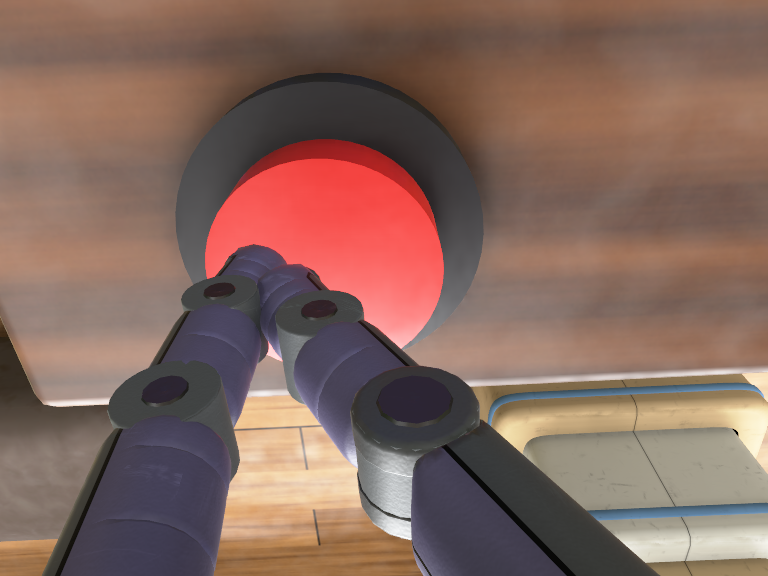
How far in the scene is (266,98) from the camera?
0.179m

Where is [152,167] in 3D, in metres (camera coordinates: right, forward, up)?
(-0.085, 0.208, 0.044)

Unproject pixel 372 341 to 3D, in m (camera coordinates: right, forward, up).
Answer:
(-0.002, 0.100, -0.009)

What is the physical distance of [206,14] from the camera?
184 mm

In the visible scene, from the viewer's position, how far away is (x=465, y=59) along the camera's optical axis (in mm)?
192

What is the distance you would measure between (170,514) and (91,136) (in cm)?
17.4

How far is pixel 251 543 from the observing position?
1501 millimetres

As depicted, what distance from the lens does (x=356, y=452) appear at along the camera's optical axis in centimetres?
8.7

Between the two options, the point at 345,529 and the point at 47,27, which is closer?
the point at 47,27

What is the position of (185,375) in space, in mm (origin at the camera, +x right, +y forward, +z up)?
(-33, 94, -15)

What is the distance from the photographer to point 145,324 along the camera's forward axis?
24.2 cm

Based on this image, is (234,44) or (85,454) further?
(85,454)

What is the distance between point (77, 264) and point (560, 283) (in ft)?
0.644

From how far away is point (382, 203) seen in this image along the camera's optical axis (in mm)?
167

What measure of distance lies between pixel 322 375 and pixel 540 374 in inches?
7.16

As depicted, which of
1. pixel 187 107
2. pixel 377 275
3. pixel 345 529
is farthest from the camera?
pixel 345 529

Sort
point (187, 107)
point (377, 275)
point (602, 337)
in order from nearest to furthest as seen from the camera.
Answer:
point (377, 275) < point (187, 107) < point (602, 337)

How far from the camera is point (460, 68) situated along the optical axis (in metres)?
0.193

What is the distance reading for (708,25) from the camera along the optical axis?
0.187m

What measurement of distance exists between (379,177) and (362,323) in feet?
0.233

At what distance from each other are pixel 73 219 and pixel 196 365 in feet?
0.507

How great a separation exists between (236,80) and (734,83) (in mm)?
172

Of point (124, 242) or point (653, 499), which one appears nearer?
point (124, 242)
